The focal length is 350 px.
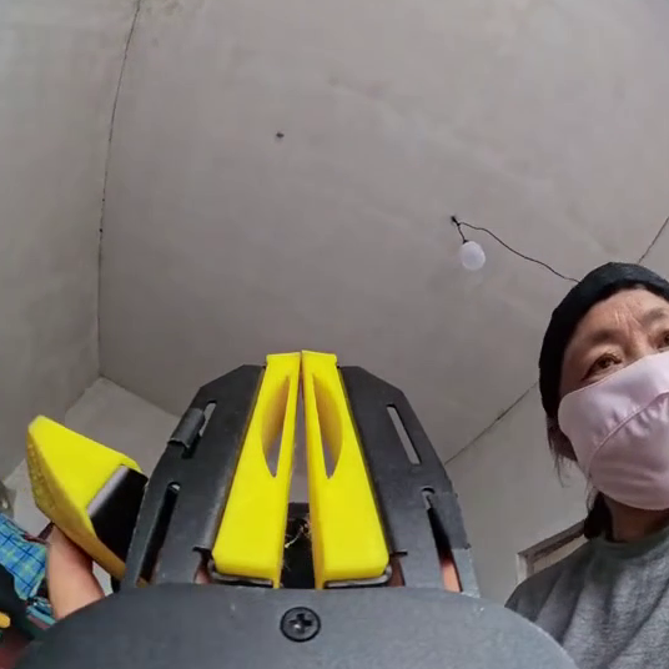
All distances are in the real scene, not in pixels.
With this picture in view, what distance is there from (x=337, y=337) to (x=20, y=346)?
215.7cm

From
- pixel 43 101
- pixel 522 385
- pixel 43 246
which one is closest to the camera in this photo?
pixel 43 101

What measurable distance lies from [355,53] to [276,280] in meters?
1.365

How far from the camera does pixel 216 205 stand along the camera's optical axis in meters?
1.939

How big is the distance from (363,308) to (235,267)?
2.804 ft

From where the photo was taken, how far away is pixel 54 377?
2.175m

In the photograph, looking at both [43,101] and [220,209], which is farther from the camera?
[220,209]

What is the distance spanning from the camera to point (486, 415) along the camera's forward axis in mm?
2428

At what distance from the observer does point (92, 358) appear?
2.646 meters

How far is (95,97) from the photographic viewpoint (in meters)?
1.447

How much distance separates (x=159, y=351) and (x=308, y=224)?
66.33 inches

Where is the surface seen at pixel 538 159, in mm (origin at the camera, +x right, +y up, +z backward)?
(1039, 880, -1488)

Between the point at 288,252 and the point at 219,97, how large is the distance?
38.54 inches

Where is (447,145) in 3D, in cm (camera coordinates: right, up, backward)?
(57.5, 93.4, -156.5)

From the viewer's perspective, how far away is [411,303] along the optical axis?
208.1cm

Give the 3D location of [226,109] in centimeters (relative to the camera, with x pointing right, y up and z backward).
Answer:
(-54.9, 123.3, -162.1)

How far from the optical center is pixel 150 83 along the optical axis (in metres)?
1.552

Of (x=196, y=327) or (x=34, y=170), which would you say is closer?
(x=34, y=170)

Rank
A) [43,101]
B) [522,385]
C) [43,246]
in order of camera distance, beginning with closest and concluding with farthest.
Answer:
[43,101], [43,246], [522,385]

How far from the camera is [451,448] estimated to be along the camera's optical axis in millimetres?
2655

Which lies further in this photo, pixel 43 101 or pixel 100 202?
pixel 100 202

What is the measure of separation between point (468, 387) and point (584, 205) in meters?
1.372

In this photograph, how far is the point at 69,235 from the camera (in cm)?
181.0
